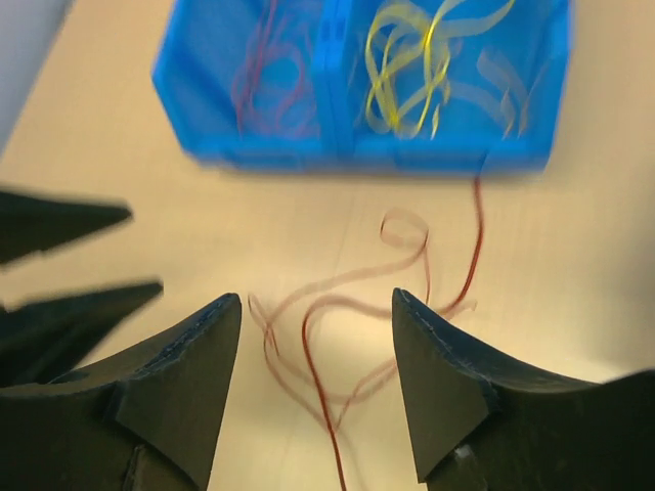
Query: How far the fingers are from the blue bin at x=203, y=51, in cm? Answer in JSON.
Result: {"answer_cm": 31.8}
